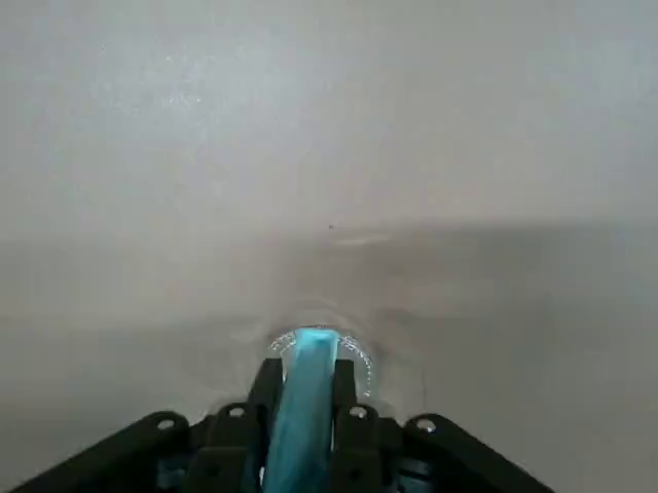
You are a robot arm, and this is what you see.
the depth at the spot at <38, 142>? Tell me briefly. Maybe 9.9 in.
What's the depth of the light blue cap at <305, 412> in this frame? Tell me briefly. Around 5.1 in.
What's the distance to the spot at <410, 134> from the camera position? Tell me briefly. Depth: 9.4 in.
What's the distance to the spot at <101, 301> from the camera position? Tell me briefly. Estimated at 10.7 in.
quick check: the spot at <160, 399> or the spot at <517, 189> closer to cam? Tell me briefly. The spot at <517, 189>, by the look of it.
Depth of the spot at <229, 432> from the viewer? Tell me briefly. About 3.9 in from the camera.
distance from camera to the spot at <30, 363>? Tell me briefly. Close to 11.2 in.
